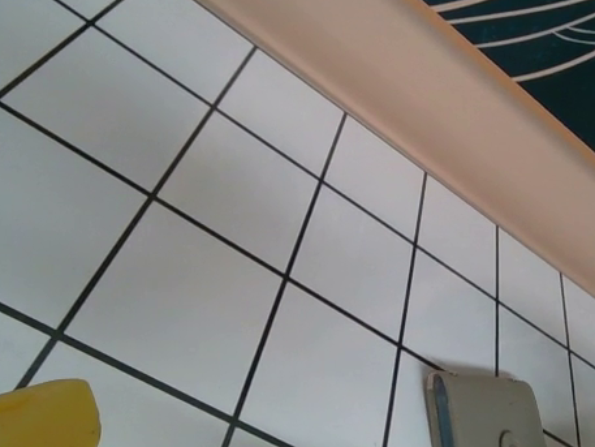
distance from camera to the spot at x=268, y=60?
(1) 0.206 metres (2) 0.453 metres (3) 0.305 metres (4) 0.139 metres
2
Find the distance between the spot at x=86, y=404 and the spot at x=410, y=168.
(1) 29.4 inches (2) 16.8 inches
2
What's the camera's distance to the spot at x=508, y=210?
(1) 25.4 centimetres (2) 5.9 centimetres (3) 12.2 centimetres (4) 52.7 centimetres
4
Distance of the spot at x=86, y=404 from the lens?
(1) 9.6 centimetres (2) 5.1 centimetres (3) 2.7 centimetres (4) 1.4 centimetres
1
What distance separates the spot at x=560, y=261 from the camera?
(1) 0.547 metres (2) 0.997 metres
1
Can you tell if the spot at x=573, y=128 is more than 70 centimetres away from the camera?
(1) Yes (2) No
2
